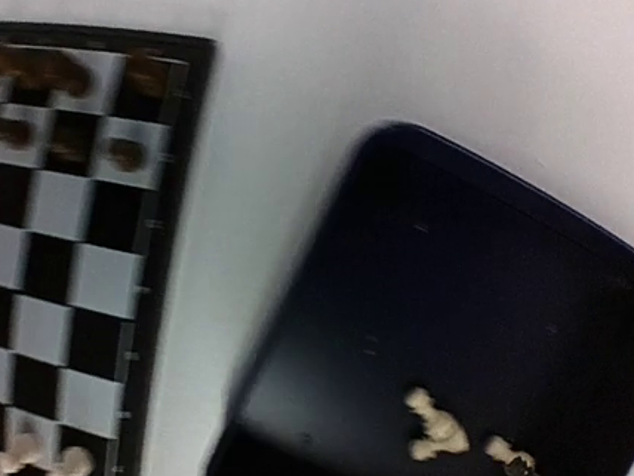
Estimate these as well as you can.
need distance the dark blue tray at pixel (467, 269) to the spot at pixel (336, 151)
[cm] 8.9
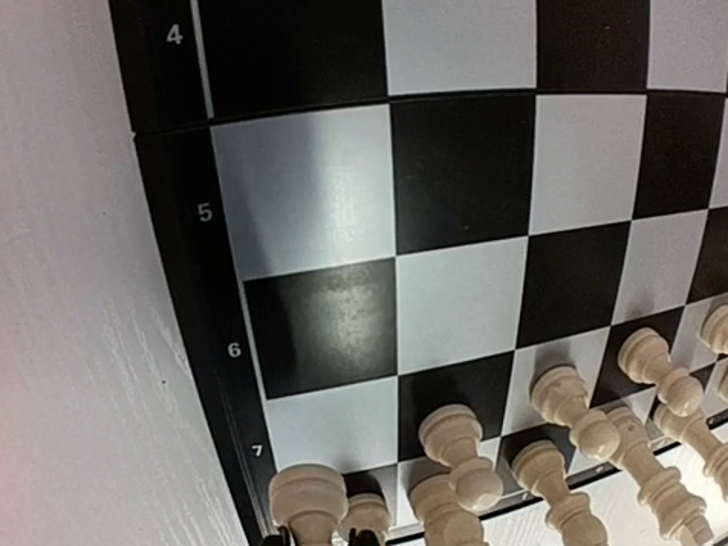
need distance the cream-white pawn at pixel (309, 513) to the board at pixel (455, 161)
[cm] 7.4
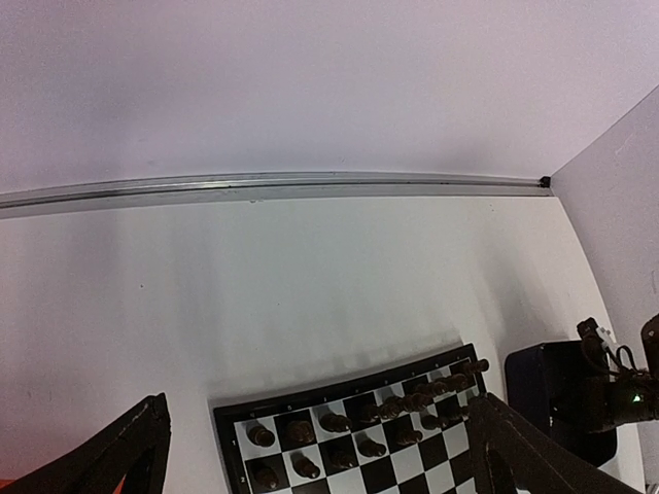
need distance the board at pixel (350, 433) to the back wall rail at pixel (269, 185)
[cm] 27.4
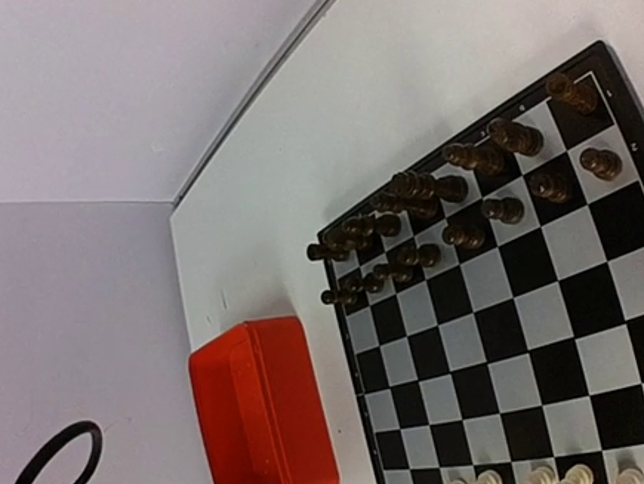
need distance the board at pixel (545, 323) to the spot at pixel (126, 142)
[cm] 58.3
